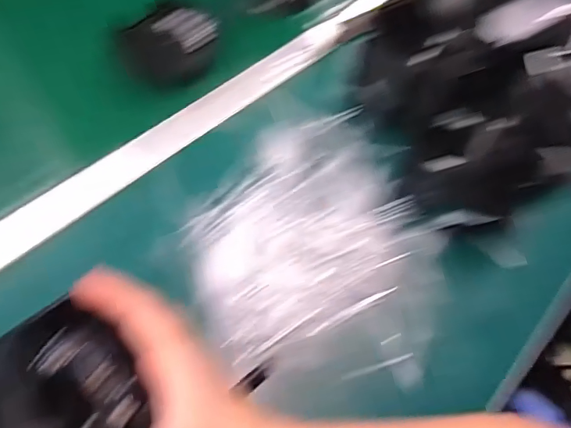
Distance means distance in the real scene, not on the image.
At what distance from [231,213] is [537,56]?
1.286 ft

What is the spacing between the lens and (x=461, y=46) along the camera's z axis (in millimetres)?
455

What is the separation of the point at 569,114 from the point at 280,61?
30.7cm

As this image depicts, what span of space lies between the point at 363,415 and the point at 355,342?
2.03 inches

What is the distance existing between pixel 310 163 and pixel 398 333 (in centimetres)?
18.0

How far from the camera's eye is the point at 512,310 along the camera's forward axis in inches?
14.79

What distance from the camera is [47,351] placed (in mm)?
234

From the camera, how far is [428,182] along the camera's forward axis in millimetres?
426

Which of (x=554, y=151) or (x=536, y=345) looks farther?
(x=554, y=151)

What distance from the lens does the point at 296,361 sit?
0.341 meters

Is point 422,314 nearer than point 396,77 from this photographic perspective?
Yes

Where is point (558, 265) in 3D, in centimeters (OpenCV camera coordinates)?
(23.6, 4.5, 39.2)

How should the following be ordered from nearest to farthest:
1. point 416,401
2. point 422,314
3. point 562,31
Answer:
point 416,401 < point 422,314 < point 562,31

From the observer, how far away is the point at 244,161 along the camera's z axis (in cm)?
44.4

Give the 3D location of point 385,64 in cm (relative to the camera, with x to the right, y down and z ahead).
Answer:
(10.2, -15.3, 46.3)

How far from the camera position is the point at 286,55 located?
1.678ft

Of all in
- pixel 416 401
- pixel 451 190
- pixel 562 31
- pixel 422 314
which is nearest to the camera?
pixel 416 401

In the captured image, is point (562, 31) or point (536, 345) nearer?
point (536, 345)

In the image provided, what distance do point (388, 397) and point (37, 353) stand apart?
236 mm

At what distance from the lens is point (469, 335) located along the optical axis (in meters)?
0.363

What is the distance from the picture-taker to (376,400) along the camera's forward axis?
33.4 centimetres

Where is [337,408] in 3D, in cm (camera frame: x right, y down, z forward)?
(3.8, 14.2, 33.1)

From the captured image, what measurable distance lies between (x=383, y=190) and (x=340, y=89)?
0.121 metres
